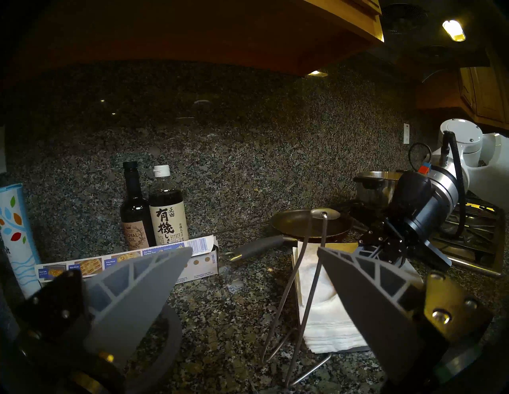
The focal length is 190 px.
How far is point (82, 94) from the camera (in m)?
0.34
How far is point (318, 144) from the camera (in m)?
0.66
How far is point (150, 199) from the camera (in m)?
0.37
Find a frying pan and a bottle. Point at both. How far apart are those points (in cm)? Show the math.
Frying pan: pixel (290, 223), depth ≈ 53.3 cm
Bottle: pixel (165, 194), depth ≈ 36.6 cm
Offset in the image plane ≈ 28.5 cm
Depth offset = 53.3 − 36.6 = 16.7 cm
Straight-line distance = √(offset in the image plane² + depth offset²) = √(28.5² + 16.7²) = 33.0 cm
